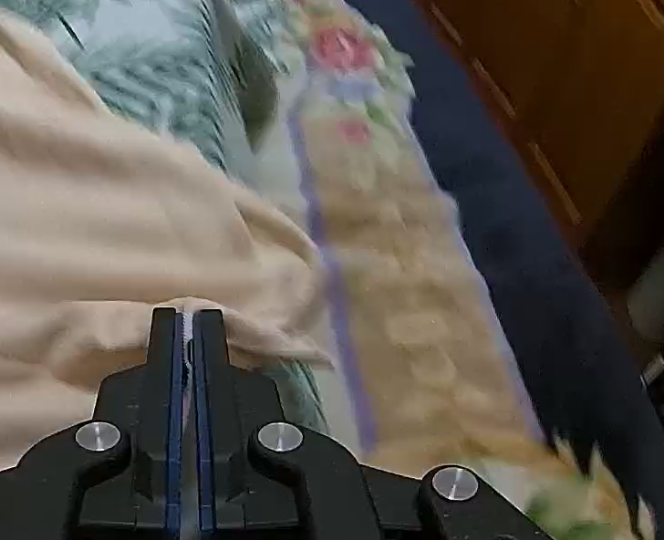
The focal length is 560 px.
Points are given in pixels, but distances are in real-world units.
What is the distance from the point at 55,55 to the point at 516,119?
55.89 inches

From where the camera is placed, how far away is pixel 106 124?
0.21 meters

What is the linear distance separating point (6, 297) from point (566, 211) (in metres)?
1.32

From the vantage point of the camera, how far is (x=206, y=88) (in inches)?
10.47

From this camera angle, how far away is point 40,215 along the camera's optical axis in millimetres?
179

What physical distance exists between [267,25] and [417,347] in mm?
583

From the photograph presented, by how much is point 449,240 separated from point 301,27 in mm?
461

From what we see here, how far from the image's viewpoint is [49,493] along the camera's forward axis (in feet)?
0.21

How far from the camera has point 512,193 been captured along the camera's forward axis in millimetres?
703

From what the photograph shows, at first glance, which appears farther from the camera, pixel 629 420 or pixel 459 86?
pixel 459 86

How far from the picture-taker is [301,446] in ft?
0.27

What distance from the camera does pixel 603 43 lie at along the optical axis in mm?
1070

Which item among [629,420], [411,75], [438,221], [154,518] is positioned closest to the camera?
[154,518]

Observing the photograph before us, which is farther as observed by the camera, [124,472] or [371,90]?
[371,90]

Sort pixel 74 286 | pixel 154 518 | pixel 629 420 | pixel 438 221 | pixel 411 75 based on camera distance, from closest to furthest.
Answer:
pixel 154 518 < pixel 74 286 < pixel 629 420 < pixel 438 221 < pixel 411 75

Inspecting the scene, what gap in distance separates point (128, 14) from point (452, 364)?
0.41 meters

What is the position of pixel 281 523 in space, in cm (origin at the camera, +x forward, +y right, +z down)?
(7.1, -0.5, 3.4)

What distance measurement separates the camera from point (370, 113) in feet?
2.43

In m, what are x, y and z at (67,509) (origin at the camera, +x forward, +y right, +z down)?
(0.062, -0.031, 0.032)

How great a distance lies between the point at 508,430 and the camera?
48.3cm

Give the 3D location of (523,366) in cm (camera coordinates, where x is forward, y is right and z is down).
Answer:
(54.1, 19.4, 9.9)

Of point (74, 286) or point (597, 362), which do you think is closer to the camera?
point (74, 286)

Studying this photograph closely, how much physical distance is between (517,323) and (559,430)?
0.12 metres
